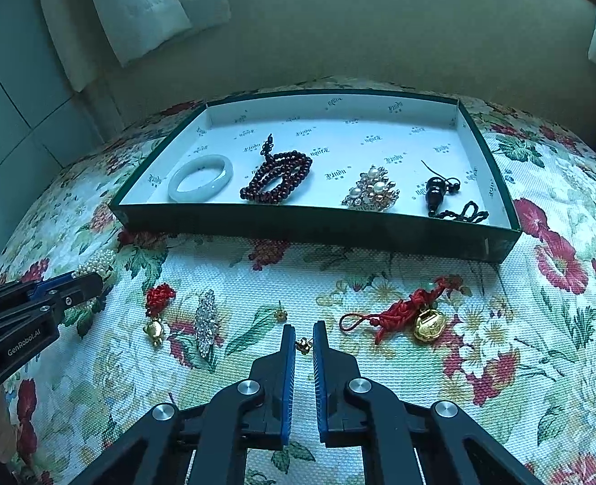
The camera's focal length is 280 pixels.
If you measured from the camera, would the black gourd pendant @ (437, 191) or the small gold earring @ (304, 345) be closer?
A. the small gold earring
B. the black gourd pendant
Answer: A
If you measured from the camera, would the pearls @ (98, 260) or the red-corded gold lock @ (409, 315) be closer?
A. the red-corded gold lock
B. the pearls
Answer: A
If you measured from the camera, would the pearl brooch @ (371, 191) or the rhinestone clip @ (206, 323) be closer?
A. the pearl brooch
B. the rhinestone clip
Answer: B
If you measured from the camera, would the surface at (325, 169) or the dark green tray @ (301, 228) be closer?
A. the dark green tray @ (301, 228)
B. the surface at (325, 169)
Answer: A
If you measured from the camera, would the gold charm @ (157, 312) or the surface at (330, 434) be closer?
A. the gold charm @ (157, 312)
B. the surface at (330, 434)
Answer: B
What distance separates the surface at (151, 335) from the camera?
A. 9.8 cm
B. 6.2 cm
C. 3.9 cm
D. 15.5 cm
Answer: D
